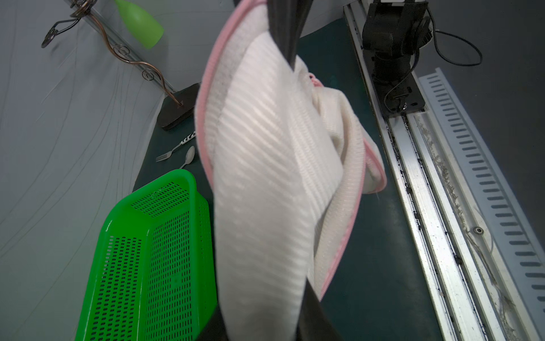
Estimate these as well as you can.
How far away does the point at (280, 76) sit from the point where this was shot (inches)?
2.5 inches
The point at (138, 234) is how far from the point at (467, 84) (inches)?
29.8 inches
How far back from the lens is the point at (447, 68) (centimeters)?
37.1 centimeters
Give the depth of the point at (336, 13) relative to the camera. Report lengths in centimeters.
58.6 centimeters
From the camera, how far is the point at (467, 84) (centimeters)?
34.4 centimeters
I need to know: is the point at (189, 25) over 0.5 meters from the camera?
yes
